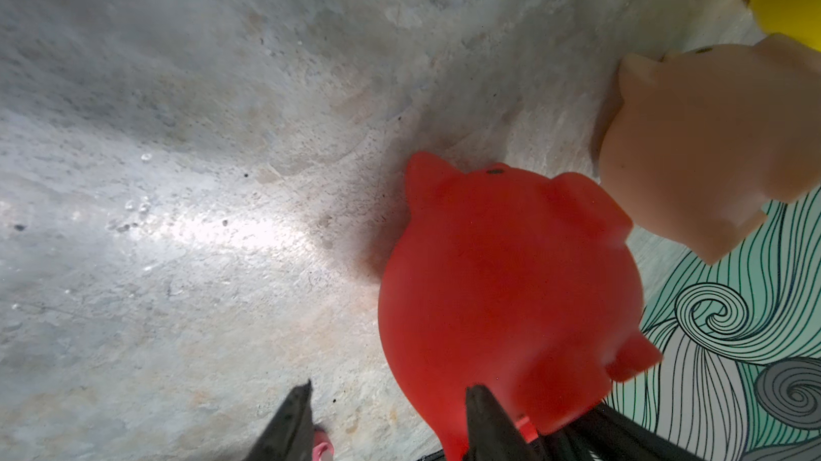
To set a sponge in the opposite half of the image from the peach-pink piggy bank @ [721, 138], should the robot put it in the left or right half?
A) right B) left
B)
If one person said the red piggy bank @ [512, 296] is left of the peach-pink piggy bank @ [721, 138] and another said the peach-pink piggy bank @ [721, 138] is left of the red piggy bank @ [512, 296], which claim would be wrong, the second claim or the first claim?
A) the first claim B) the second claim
B)
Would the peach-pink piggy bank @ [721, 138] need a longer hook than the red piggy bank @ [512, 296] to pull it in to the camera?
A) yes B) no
A)
